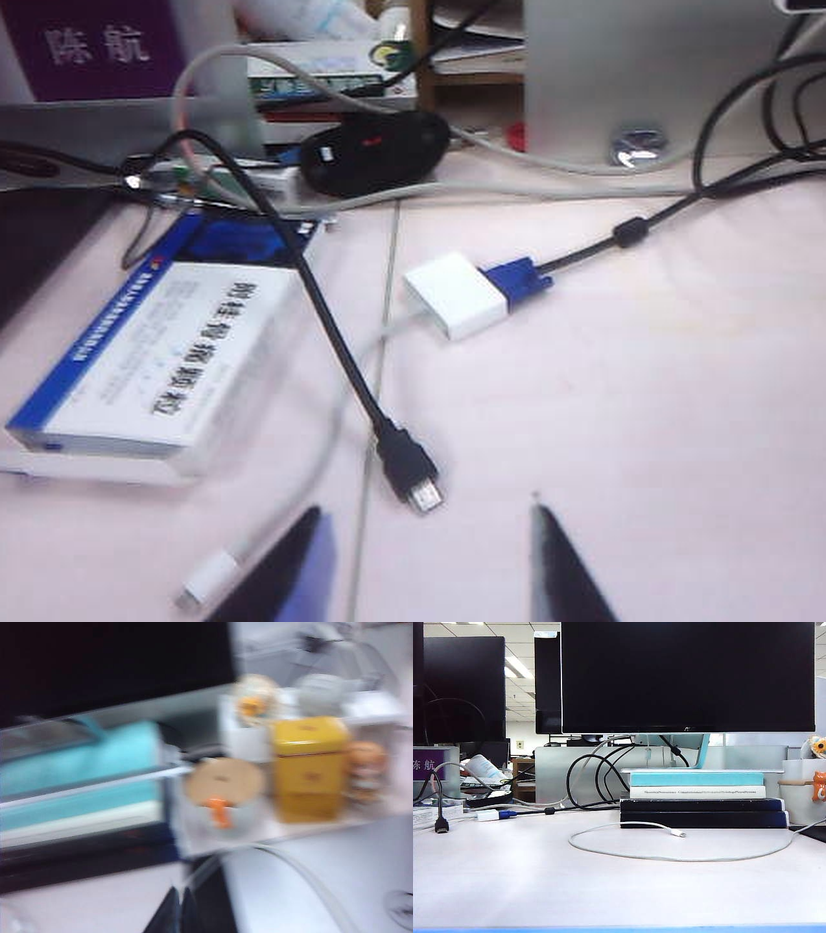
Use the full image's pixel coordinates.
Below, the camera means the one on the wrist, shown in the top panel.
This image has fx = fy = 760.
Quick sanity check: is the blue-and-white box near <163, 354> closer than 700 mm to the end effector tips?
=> Yes.
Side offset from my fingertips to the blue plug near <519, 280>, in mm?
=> 16 mm to the right.
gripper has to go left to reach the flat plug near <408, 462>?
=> Yes.
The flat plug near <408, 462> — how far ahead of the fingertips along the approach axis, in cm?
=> ~18.8 cm.
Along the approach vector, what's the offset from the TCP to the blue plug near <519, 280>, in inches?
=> ~12.6 in.
